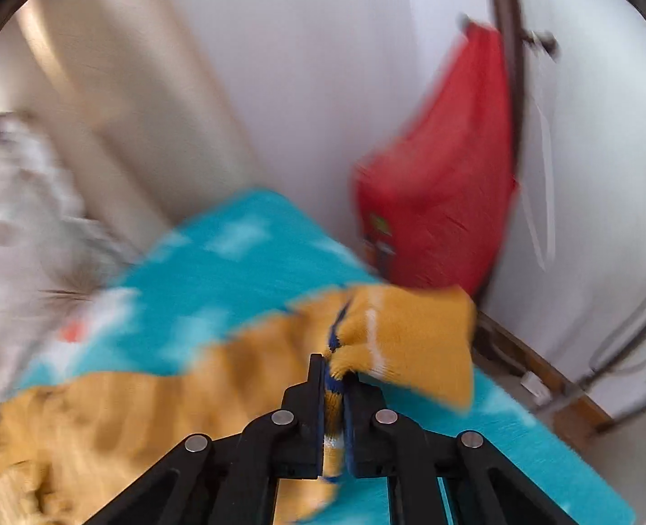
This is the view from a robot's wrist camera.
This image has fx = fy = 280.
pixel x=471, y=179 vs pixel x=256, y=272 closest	pixel x=256, y=272
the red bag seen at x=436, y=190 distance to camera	30.6 cm
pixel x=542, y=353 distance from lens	62.2 cm
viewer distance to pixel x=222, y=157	29.7 cm
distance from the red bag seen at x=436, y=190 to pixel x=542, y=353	71.2 cm
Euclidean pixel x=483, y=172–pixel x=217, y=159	32.0 cm
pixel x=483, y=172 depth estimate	29.3 cm
